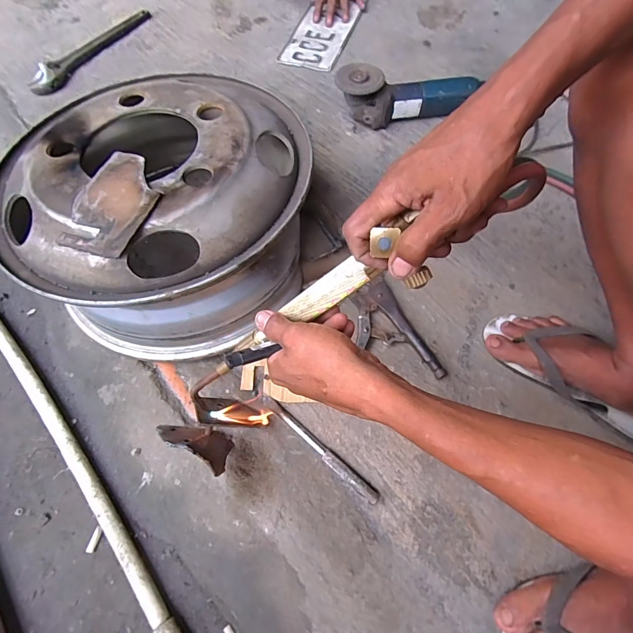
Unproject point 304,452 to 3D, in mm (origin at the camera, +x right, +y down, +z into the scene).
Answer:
(-16, 187, 515)

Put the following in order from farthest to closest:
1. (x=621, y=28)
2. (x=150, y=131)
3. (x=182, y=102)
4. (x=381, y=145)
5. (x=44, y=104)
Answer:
(x=44, y=104), (x=381, y=145), (x=150, y=131), (x=182, y=102), (x=621, y=28)

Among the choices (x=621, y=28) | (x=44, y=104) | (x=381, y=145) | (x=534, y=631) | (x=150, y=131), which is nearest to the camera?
(x=621, y=28)

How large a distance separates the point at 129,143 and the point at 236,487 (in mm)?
604

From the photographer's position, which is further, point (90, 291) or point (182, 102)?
point (182, 102)

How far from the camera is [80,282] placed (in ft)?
1.424

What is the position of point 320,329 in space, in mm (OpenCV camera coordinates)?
(3, 11, 308)

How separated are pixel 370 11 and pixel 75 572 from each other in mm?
1342

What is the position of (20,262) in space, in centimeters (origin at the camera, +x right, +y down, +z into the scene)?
(-36.0, -6.5, 46.4)

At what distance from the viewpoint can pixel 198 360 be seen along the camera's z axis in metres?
0.571

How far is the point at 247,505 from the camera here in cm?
46.4

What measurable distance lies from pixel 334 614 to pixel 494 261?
1.859 feet

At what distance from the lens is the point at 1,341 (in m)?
0.600

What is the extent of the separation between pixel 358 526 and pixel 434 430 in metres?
0.270

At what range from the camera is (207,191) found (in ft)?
1.471

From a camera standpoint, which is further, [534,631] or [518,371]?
[518,371]

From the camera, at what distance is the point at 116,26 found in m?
1.029

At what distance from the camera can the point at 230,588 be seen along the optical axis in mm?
435

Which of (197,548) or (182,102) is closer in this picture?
(197,548)

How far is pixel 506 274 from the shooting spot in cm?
63.5

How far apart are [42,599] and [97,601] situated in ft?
0.228

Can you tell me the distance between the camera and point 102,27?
106.5cm

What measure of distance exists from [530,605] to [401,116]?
83.2 centimetres
